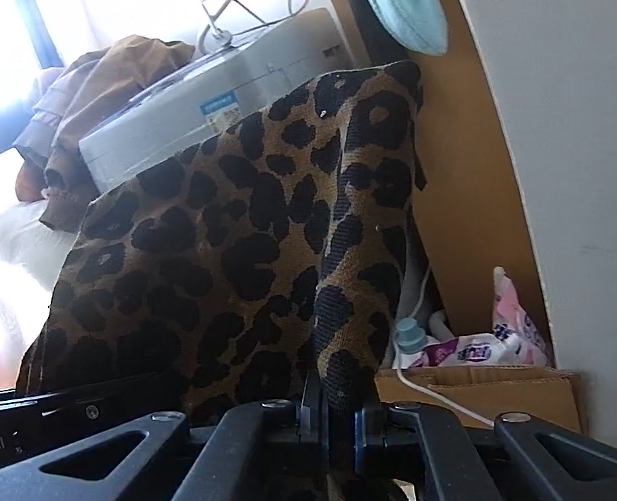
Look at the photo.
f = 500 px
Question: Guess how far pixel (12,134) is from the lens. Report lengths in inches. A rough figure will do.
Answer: 45 inches.

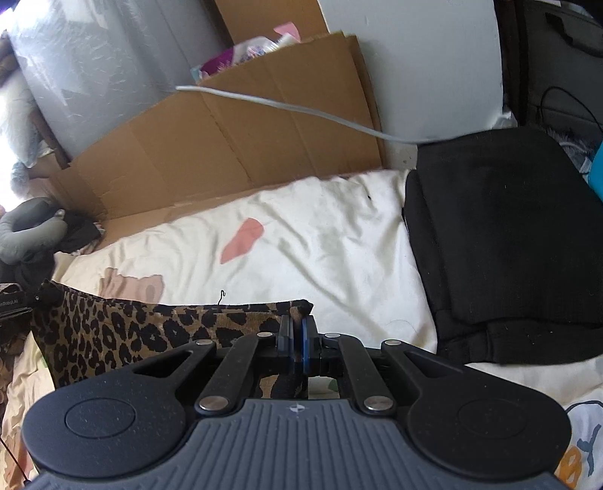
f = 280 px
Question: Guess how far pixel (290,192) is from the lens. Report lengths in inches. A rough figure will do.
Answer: 15 inches.

